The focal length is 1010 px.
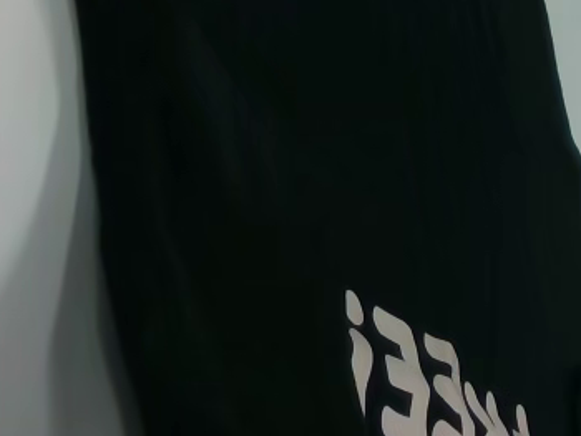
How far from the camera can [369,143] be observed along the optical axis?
425mm

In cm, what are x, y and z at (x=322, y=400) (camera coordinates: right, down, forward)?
(1.0, 5.8, 32.4)

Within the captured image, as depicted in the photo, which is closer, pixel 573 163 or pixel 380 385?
pixel 380 385

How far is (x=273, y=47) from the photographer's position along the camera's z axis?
37.4cm

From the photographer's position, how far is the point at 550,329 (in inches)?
21.72

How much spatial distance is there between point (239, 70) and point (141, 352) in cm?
13.0

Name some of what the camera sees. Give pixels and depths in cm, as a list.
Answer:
- shirt (314, 133): 38.4 cm

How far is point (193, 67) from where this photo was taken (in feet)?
0.976

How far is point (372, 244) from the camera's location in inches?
15.63

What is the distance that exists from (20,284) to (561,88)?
58.3 centimetres

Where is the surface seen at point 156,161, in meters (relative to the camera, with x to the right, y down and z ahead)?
(-0.036, -0.015, 0.274)

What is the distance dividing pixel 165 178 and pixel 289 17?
14.1 centimetres

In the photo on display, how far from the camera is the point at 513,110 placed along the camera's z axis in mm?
623

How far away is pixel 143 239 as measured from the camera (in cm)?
26.2

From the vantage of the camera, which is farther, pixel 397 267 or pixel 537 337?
pixel 537 337

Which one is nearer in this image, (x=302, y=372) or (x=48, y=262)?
(x=48, y=262)

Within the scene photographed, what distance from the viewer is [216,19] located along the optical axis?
34.1cm

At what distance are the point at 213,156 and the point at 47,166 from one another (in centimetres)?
5.7
